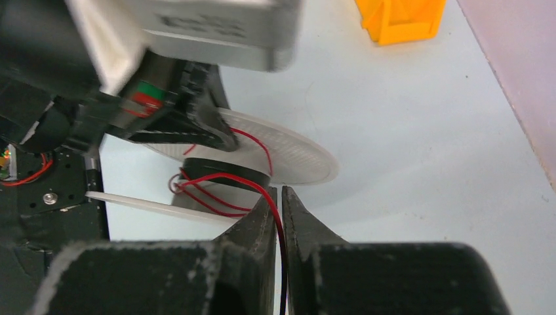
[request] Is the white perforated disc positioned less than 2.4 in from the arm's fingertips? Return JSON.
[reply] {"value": false}
